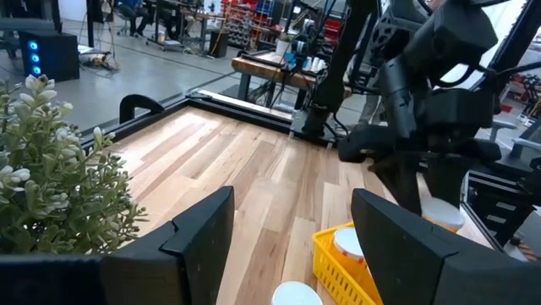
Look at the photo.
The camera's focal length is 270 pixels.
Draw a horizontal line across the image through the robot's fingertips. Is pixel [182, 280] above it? no
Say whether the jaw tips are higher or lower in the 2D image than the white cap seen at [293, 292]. higher
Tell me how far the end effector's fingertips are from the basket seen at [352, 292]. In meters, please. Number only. 0.228
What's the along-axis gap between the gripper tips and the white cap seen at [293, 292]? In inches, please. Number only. 3.4
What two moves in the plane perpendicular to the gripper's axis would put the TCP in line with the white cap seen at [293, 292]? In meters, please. 0.008 to the right, 0.140 down
